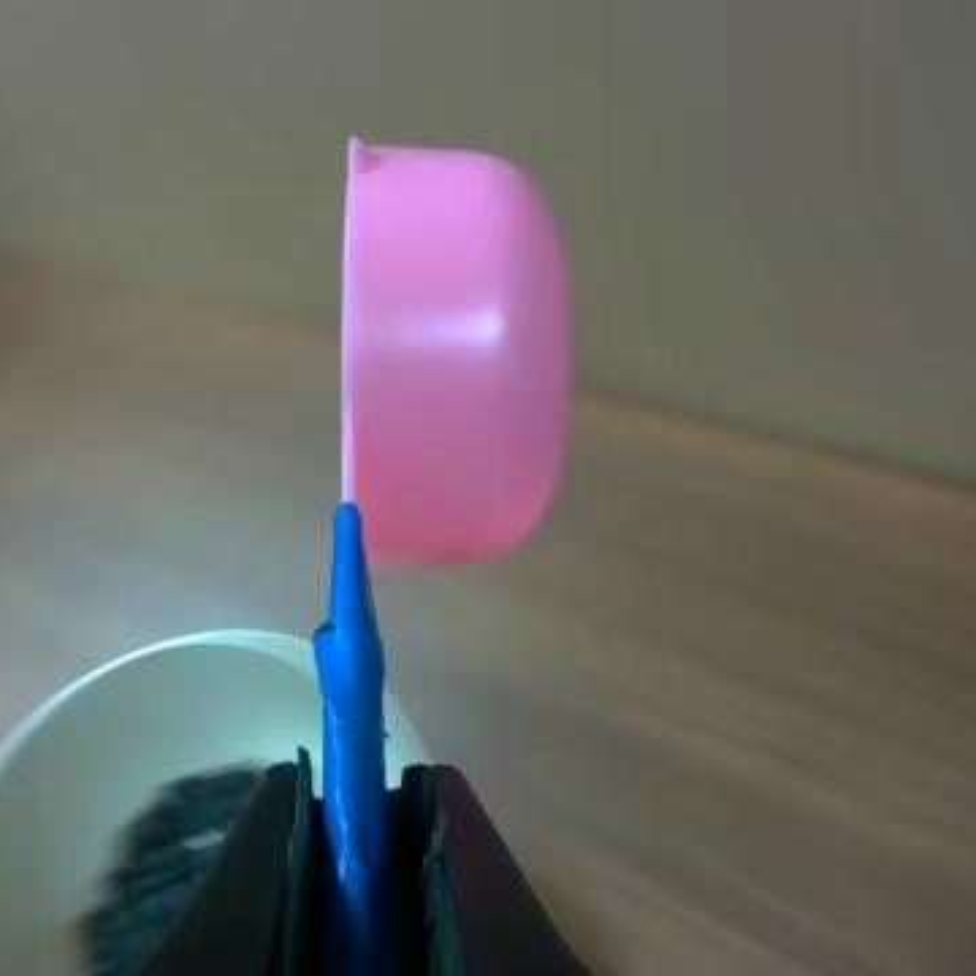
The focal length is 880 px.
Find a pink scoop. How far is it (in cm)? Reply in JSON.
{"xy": [454, 269], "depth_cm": 13.0}
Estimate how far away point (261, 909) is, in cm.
6.3
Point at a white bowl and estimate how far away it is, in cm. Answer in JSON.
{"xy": [201, 703], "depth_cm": 34.7}
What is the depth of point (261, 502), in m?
0.511
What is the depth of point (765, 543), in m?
0.413
